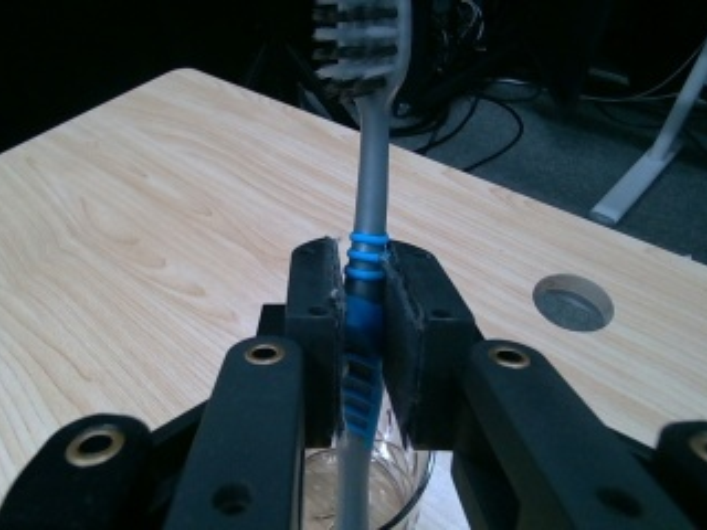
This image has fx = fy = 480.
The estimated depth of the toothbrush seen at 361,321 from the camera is 97 millimeters.
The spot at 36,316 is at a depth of 338 millimeters.
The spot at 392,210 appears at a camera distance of 403 millimeters.
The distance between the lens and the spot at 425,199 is 412 millimeters.
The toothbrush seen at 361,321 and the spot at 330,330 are 19 millimeters apart.
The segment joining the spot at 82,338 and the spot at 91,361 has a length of 23 millimeters.
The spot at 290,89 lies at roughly 1377 millimeters from the camera.
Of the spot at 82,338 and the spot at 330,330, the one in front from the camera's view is the spot at 330,330.
